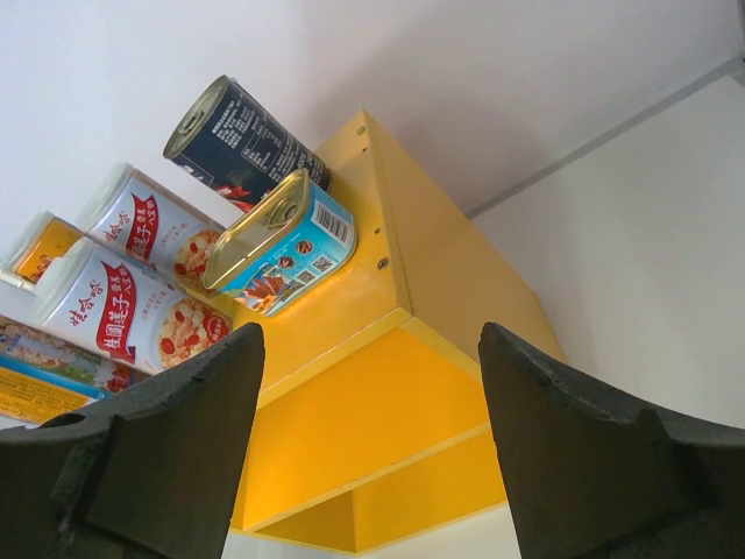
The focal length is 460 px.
If the dark can at (228, 142) is the target, which direction of camera turn would correct the aim, right or left?
left
If the gripper pulled the dark can at (228, 142) sideways toward itself, which way would the dark can at (228, 142) slide, left or right, from the camera's view?
right
Viewing the camera frame through a mirror by mistake, on which side of the gripper would the steel can at (298, 235) seem to be, right or left?
right
